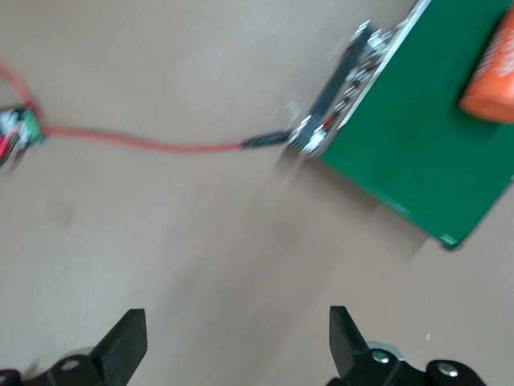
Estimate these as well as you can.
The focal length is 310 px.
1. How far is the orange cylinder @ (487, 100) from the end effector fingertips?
23.6 cm
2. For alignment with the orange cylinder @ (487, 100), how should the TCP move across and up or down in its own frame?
right: 18.2 cm, up: 12.8 cm
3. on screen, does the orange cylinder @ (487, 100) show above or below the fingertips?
above
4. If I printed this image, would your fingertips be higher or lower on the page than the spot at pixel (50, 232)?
lower
